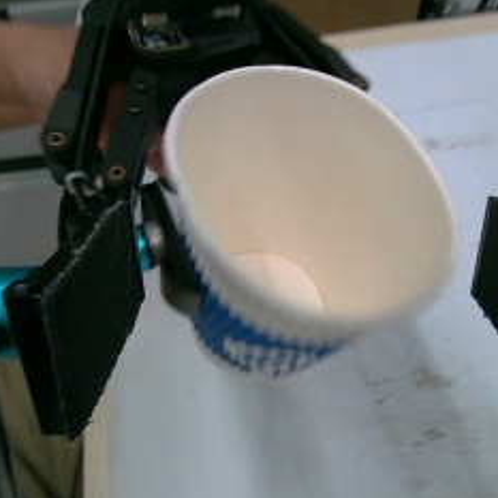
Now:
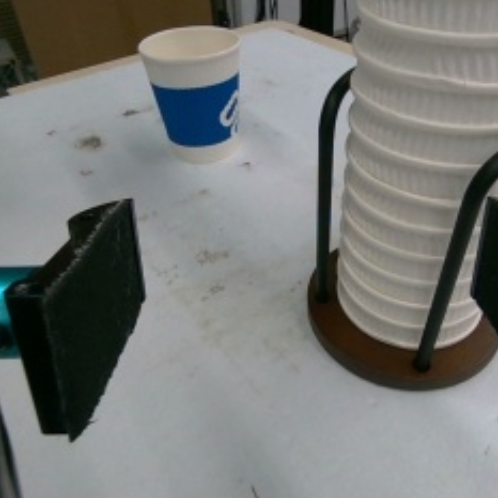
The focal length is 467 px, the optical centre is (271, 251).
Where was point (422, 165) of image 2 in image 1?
out of view
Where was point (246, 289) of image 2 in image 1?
[471, 449]
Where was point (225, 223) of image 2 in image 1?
[452, 331]
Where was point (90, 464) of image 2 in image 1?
out of view
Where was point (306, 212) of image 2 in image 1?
out of view
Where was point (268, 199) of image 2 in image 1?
out of view
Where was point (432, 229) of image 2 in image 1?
out of view
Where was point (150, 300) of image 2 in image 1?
[355, 421]
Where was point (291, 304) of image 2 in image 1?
out of view
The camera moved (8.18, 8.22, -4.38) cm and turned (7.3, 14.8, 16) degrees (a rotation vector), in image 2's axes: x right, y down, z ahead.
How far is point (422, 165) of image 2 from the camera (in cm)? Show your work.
Same point in image 1: out of view, so can't triangulate
Depth by eye ≈ 16.5 cm
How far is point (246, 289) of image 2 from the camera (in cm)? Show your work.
Same point in image 1: (471, 449)
Lens distortion: small
With the camera's turn undone = (471, 449) rotated by (-7.3, -14.8, -16) degrees = (400, 456)
Parallax in y = 456 - 289 = 167 px
Pixels from centre = 456 - 251 = 205 px
Depth = (focal length * move down - pixels from centre * move ahead) / parallax = (467 * 8.22 - 205 * (-4.38)) / 167 = (3838.74 - (-897.9)) / 167 = 4736.64 / 167 = 28.4 cm
